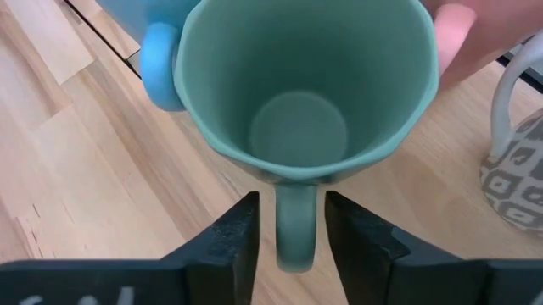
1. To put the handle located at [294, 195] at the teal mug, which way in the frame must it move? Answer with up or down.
Up.
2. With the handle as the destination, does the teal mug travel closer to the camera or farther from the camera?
Closer.
